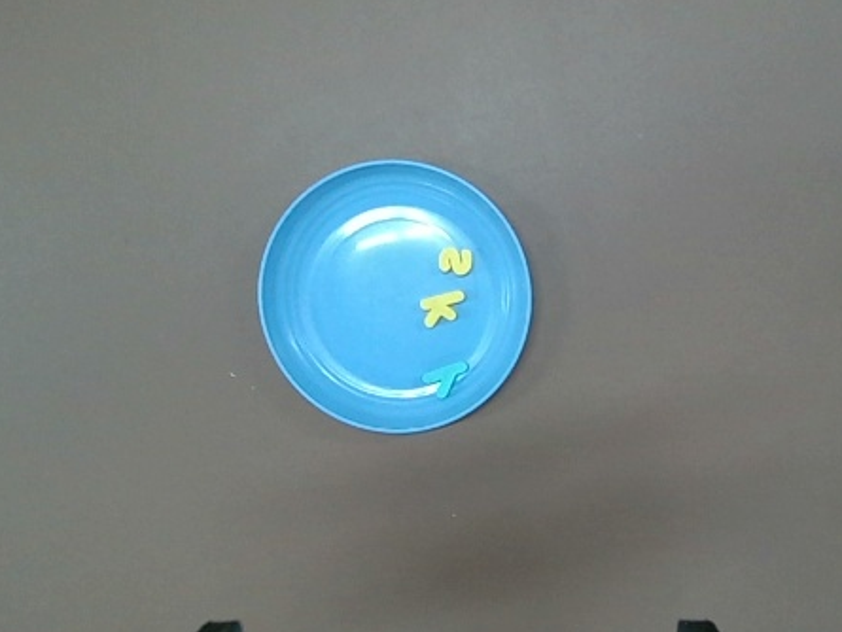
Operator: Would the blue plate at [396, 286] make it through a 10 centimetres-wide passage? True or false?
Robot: false
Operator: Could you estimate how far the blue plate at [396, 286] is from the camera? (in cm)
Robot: 54.7 centimetres
